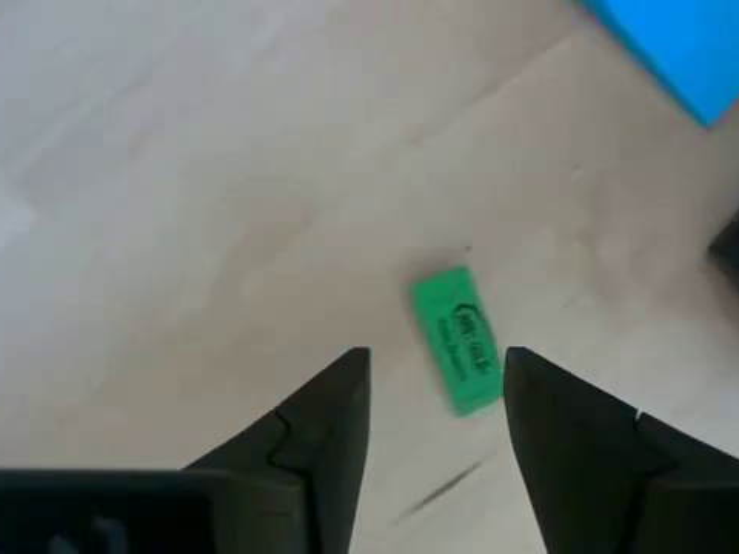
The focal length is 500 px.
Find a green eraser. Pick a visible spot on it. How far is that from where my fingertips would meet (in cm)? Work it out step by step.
Where the fingertips would meet: at (424, 369), depth ≈ 11.0 cm
Green eraser: at (459, 340), depth ≈ 16.0 cm
Forward = object depth - fingertip depth = 16.0 - 11.0 = 5.0 cm
Right of the fingertips ≈ 1.6 cm
Down from the fingertips ≈ 0.0 cm
Straight-line distance = √(forward² + right² + down²) = √(5.0² + 1.6² + 0.0²) = 5.2 cm
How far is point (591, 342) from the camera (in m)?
0.180
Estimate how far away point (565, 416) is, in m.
0.070
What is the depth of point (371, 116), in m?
0.153
